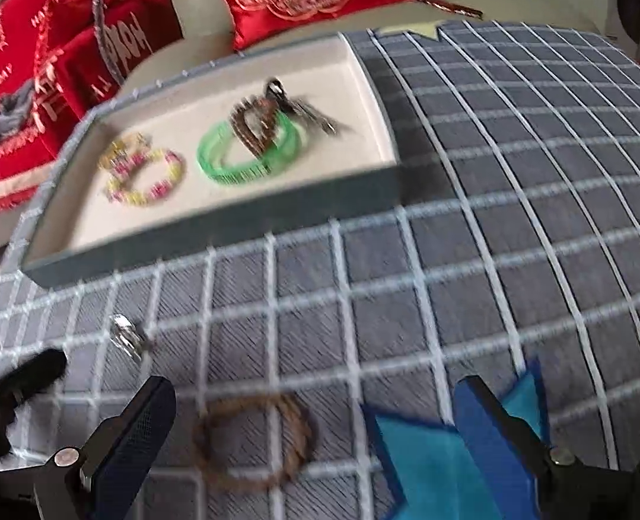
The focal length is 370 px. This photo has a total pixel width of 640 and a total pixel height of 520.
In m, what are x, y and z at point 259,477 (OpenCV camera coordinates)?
(-0.027, 0.098, 0.143)

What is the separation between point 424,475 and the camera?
130 mm

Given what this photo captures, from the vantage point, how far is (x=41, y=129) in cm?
68.5

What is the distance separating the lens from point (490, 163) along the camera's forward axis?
21.8 cm

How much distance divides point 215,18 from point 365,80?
0.855 m

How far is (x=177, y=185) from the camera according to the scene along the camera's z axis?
0.266 meters

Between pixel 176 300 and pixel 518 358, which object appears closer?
pixel 518 358

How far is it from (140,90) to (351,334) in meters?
0.450

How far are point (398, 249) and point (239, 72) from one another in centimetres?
25.6

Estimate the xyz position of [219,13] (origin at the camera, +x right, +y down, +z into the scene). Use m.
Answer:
(-0.269, -0.684, 0.813)

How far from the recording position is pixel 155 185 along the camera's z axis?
27.4 centimetres

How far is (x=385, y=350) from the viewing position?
0.166 meters

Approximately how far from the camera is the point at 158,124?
0.339 m

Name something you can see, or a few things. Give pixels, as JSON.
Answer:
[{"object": "thin brown bracelet", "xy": [254, 443]}]

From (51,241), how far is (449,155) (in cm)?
32.9

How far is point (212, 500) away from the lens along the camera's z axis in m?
0.139

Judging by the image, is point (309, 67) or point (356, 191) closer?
point (356, 191)
